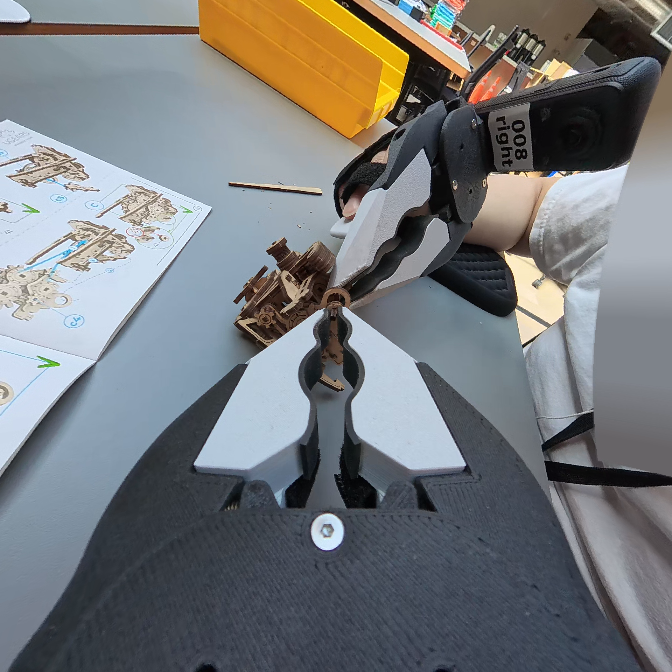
How distant is the open instruction booklet at (72, 254) from the small wooden wheel at (336, 296)? A rough figure will do. Answer in a sentence.

I get 16 centimetres.

If I'm looking through this camera, how far away is pixel (485, 305)? A rough figure will do. Tell me briefly.

32 centimetres or so.

Quick one: pixel (448, 75) or the small brown wooden model at (283, 291), which is farther out from the camera? Answer in a sentence.

Pixel (448, 75) lies farther out.

Need the farther of the loose wooden strip at (276, 187) and the small wooden wheel at (336, 296) from the camera. Answer in a sentence.

The loose wooden strip, it's more distant.

Does the grey table at (152, 120) fall at a range of less than 17 centimetres from the camera?

No.

